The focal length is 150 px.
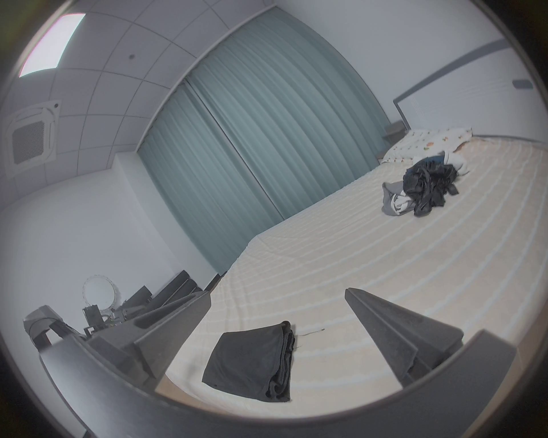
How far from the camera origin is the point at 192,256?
228.8 cm

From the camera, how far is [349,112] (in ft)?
4.21

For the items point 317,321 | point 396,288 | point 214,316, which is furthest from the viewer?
point 214,316

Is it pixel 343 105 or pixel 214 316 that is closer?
pixel 214 316

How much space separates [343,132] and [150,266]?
10.164ft

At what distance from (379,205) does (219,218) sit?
1997mm

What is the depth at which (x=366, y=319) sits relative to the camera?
6.4 centimetres

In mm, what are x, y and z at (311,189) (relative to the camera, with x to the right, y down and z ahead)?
(447, -347, 1692)

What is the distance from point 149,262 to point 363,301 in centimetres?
261.6

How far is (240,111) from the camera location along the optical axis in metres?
1.51

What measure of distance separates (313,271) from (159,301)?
7.019 feet

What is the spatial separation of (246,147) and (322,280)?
168.6cm

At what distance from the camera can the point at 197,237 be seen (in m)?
2.36

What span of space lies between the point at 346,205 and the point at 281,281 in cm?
63.1

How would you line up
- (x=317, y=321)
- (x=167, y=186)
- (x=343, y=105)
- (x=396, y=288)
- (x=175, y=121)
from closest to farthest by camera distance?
(x=396, y=288)
(x=317, y=321)
(x=343, y=105)
(x=175, y=121)
(x=167, y=186)

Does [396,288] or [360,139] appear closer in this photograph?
[396,288]

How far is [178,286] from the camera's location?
187.2 cm

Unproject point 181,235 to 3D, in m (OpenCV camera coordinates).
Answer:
(-1.590, 0.274, 2.297)

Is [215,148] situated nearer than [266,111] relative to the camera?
No

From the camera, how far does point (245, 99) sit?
144.6cm

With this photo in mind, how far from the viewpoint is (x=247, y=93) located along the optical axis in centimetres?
141.5

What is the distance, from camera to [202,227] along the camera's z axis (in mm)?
2262

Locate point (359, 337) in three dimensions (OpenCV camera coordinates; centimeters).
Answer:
(18.7, 25.8, 24.0)
